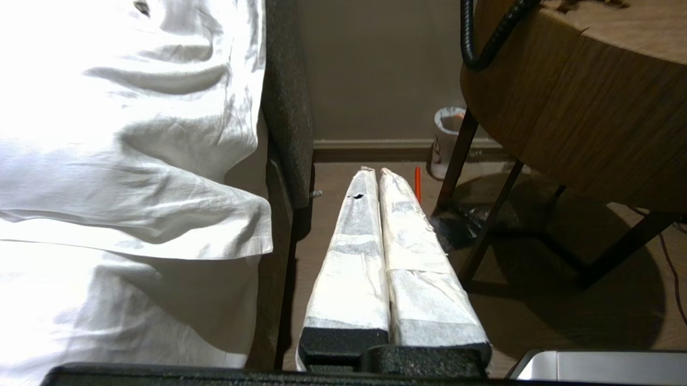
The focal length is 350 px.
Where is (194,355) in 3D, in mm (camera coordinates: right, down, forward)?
(-134, 142, 310)

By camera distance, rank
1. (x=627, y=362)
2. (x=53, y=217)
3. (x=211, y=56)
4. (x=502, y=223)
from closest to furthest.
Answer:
(x=53, y=217) < (x=211, y=56) < (x=627, y=362) < (x=502, y=223)

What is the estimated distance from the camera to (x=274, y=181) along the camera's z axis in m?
0.60

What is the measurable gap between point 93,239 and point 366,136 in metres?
0.81

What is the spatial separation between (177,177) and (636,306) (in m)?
0.94

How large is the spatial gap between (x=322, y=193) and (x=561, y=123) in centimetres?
68.7

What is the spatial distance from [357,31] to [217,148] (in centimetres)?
52.7

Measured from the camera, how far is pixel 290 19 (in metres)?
0.58

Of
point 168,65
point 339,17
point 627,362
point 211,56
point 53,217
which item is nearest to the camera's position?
point 53,217

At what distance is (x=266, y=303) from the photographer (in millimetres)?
542

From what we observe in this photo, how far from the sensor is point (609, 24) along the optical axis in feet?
0.97

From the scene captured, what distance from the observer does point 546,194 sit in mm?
905

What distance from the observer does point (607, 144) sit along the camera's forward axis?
328 mm

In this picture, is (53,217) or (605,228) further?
(605,228)

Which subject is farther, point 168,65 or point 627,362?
point 627,362

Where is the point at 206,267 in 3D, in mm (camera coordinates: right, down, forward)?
(-126, 64, 318)

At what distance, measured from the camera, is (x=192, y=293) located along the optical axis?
30.3cm

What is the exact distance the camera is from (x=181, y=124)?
261mm

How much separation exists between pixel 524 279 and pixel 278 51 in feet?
2.32

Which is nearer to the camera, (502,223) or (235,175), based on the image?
(235,175)

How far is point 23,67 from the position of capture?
0.21 m

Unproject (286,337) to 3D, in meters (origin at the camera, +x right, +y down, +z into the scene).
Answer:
(-0.122, 0.297, 0.735)

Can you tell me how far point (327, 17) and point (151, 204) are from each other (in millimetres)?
587
